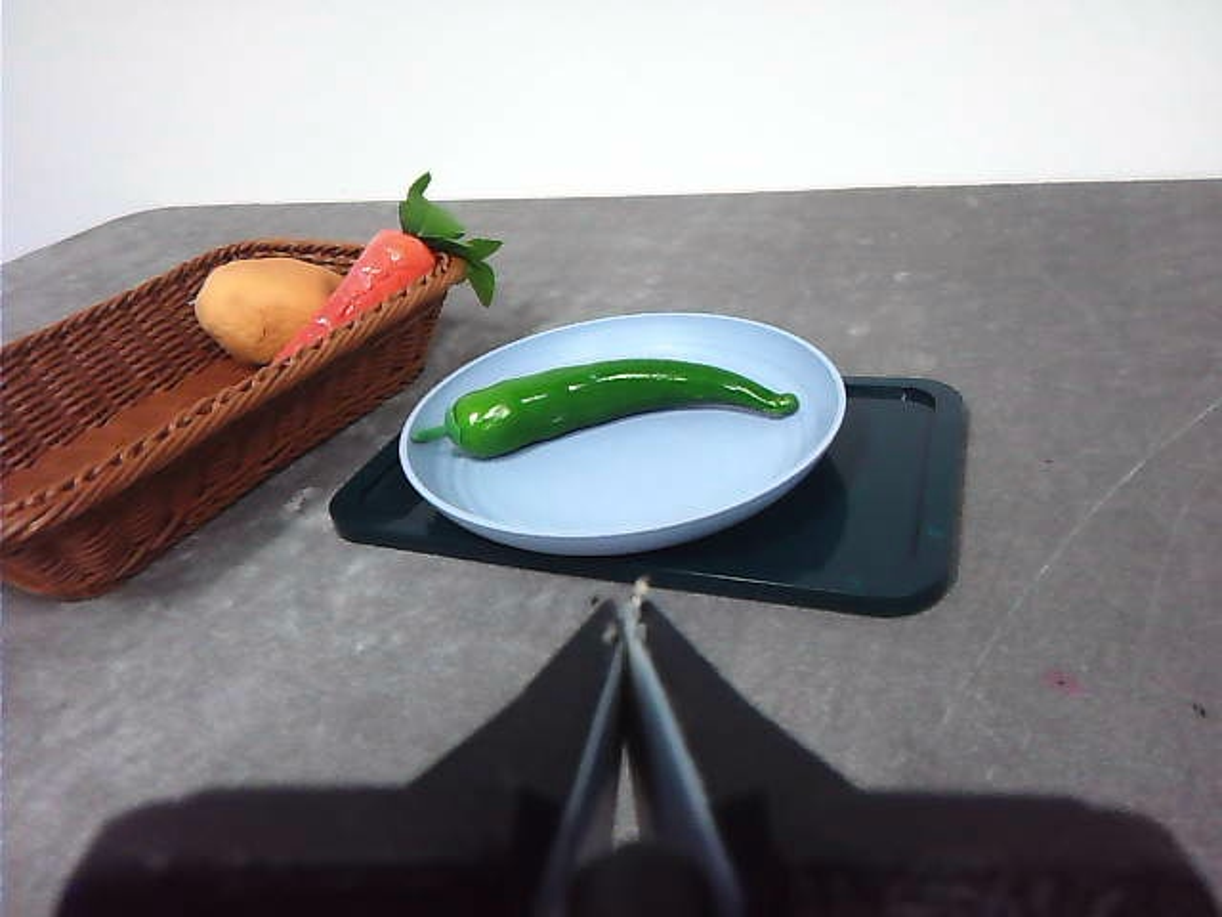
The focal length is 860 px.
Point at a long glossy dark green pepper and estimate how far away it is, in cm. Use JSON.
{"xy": [602, 400], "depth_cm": 40.8}
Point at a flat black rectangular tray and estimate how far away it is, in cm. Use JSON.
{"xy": [898, 518], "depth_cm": 33.9}
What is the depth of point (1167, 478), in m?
0.344
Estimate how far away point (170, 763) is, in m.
0.282
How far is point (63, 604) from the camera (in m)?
0.362
